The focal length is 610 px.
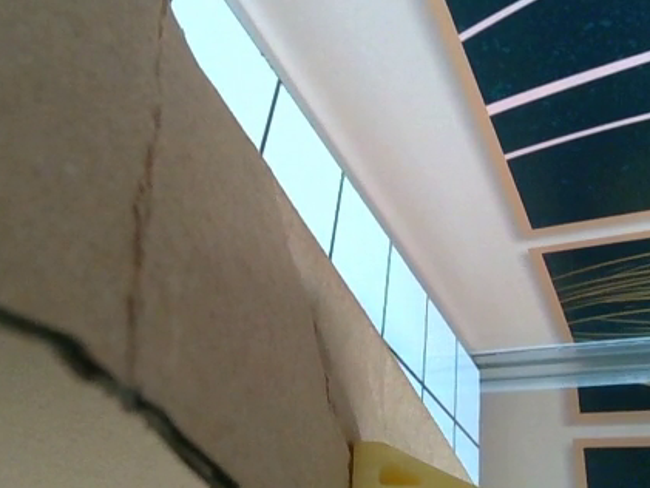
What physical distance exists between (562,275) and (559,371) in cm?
19.1

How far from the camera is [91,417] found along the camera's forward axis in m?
0.235

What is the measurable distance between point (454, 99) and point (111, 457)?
349mm

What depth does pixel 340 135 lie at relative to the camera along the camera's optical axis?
49.6 centimetres

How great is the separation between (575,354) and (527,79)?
448 mm

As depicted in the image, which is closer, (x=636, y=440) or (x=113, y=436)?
(x=113, y=436)

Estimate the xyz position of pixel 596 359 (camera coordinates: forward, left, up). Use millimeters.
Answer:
(756, -339, -144)

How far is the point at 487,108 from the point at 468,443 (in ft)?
1.268

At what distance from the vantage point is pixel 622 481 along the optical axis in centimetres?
68.9

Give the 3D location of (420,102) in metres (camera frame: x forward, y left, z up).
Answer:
(0.469, -0.073, 0.108)

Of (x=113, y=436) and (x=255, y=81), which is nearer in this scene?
(x=113, y=436)

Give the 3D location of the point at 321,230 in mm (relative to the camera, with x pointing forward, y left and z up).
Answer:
(437, 2, 9)

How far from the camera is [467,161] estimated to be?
0.517m

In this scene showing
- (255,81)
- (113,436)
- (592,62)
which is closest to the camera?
(113,436)

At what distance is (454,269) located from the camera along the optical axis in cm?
65.8

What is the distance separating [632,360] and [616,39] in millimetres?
469

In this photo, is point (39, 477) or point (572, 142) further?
point (572, 142)

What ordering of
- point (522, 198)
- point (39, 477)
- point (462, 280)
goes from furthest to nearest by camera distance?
point (462, 280) > point (522, 198) > point (39, 477)

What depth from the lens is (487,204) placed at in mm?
561

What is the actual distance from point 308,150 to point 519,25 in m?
0.165

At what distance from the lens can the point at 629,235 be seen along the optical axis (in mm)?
575

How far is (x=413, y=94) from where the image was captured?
46.4 cm

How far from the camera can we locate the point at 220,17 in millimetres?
362
